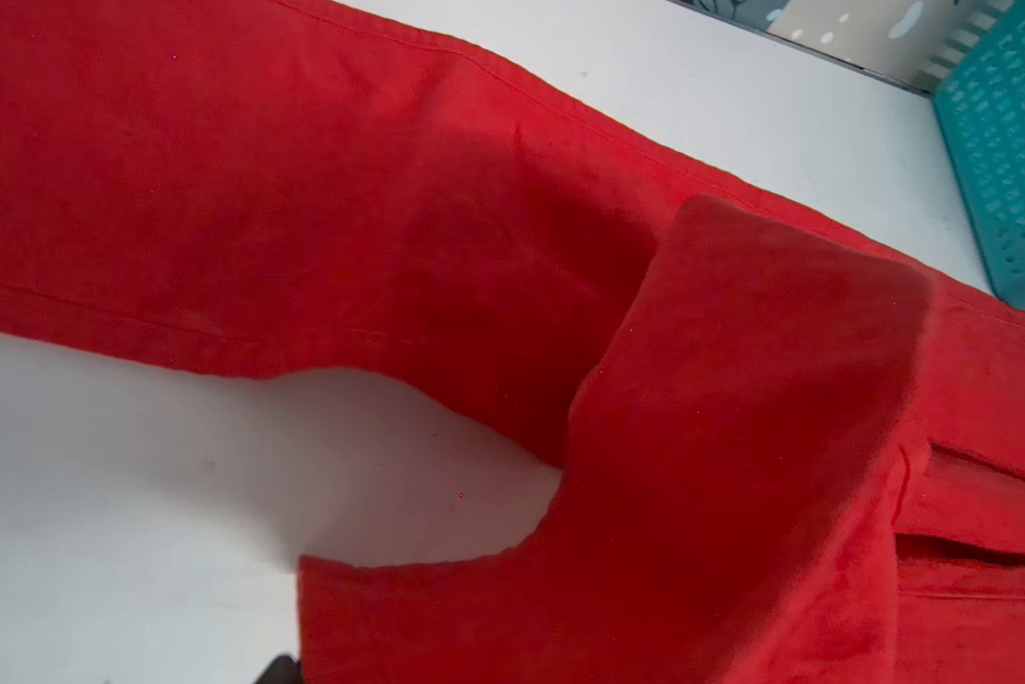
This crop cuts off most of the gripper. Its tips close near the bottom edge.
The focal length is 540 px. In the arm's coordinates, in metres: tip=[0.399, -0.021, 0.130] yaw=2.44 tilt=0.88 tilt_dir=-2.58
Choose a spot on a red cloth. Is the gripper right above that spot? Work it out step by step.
Red cloth: pixel (38, 128)
Where the gripper would land: (353, 634)
Error right in the image ≈ -0.131 m
Error up in the image ≈ 0.169 m
Image right, in the arm's axes = (cos(yaw), sin(yaw)) = (cos(2.44), sin(2.44)) = (-0.764, 0.645)
Image up, in the arm's axes = (-sin(yaw), cos(yaw)) = (-0.645, -0.764)
Move = error right × image right + error up × image up = -0.131 × (-0.764, 0.645) + 0.169 × (-0.645, -0.764) = (-0.009, -0.214) m
Goal = tip + move = (0.399, -0.021) + (-0.009, -0.214) = (0.390, -0.235) m
Length of the move = √((-0.009)² + (-0.214)²) = 0.214 m
Lined up (within 0.02 m)? 0.214 ≥ 0.02, so no
